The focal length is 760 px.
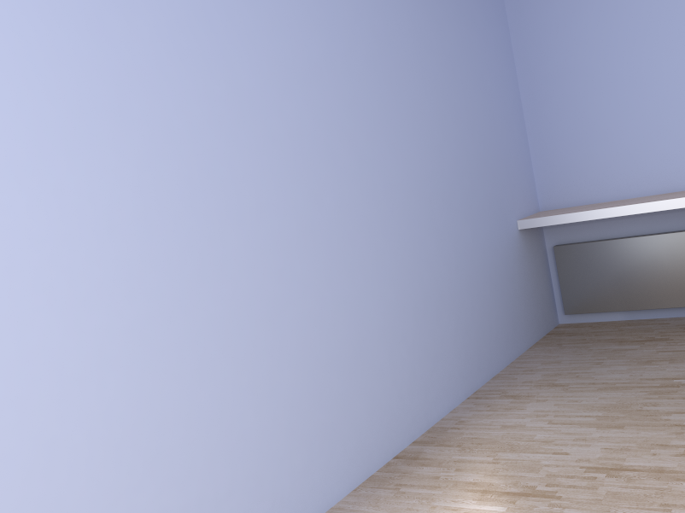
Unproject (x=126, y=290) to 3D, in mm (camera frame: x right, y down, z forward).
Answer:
(-680, 108, 2401)

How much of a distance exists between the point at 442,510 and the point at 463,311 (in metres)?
1.56

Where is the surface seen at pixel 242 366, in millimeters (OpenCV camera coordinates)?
(-368, 404, 2789)

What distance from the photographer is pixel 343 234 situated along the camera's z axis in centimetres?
341

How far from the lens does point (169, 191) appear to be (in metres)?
2.59

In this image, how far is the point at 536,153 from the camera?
5392mm

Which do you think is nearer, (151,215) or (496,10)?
(151,215)

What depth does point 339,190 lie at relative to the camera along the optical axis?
11.2 ft

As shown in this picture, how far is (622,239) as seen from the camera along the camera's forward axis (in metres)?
5.09

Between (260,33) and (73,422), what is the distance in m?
1.70

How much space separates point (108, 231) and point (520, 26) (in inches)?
152

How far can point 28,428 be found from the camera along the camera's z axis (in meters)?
2.09

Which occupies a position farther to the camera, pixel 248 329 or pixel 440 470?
pixel 440 470

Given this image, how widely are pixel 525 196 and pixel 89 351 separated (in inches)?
145

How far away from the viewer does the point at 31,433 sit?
2.09 metres

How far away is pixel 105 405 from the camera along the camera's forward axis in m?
2.29

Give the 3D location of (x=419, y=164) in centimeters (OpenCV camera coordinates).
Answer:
(41, -49, 405)

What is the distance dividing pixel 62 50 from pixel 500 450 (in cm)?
240

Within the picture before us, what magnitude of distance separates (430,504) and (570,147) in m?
3.12

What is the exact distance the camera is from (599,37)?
5010mm

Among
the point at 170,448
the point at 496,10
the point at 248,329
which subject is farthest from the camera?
the point at 496,10

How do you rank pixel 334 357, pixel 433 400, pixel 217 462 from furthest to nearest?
1. pixel 433 400
2. pixel 334 357
3. pixel 217 462
